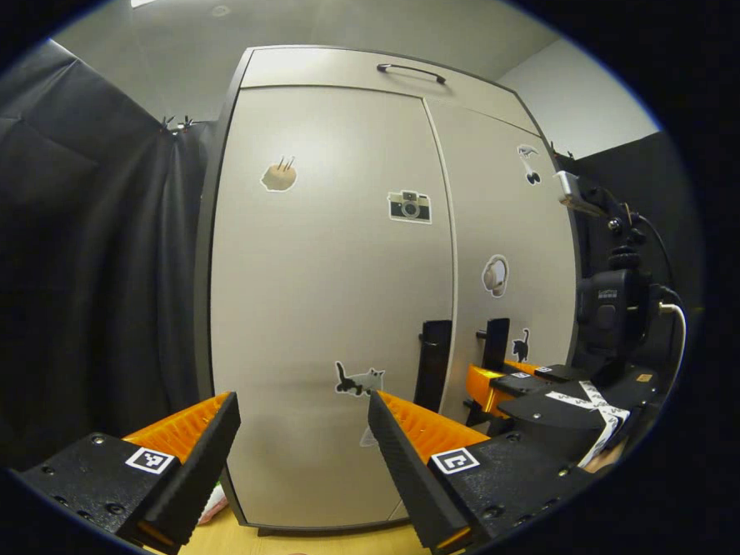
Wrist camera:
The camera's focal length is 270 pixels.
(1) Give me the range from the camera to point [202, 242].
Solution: 213 mm
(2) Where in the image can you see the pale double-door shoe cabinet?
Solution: [313, 307]
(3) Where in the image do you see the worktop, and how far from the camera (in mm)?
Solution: not in this picture
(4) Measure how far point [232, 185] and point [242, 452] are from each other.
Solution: 335 mm
